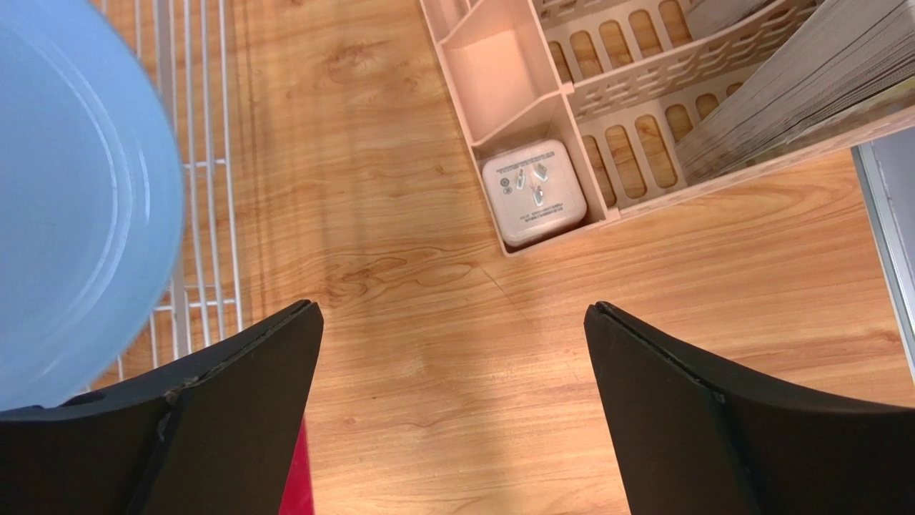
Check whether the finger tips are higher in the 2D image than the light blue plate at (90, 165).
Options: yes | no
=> no
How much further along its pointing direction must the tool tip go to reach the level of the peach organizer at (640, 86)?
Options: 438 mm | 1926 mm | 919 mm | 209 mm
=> 209 mm
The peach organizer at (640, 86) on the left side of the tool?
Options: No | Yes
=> No
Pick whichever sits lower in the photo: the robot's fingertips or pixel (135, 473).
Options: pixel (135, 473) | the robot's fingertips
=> pixel (135, 473)
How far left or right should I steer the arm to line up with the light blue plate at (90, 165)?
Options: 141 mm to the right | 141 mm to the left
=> 141 mm to the left
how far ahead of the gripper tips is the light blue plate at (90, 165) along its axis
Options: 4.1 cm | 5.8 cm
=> 5.8 cm
